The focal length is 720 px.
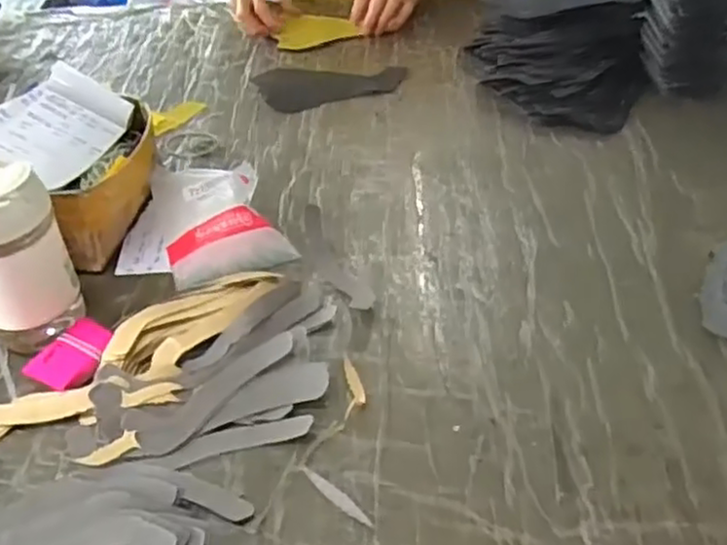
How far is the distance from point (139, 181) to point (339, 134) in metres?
0.251

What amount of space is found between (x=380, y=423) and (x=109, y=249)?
32.4 centimetres

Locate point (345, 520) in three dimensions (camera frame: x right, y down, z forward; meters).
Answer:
(-0.012, 0.164, 0.477)

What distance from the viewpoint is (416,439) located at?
527mm

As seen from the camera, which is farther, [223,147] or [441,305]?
[223,147]

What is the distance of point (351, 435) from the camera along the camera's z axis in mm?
529

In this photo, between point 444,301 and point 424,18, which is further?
point 424,18

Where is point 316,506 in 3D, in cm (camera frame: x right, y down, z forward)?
(-3.2, 15.8, 48.5)

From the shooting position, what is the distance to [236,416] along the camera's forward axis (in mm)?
537

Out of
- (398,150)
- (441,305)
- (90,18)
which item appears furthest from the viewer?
(90,18)

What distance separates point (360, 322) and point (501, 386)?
130mm

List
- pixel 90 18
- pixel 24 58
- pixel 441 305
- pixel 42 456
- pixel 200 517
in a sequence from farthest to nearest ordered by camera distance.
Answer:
pixel 90 18 → pixel 24 58 → pixel 441 305 → pixel 42 456 → pixel 200 517

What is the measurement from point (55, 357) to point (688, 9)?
2.546 feet

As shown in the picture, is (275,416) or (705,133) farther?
(705,133)

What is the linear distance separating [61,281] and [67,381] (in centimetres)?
8.4

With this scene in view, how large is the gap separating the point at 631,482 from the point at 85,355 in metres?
0.420

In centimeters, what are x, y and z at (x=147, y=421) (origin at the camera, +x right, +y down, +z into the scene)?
(-16.0, 11.0, 52.4)

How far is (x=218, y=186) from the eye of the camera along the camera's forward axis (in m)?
0.703

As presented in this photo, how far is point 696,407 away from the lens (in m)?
0.537

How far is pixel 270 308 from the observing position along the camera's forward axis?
0.613 meters

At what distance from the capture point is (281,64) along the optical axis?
3.280 feet

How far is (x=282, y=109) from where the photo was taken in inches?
35.88

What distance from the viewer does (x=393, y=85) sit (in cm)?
94.6
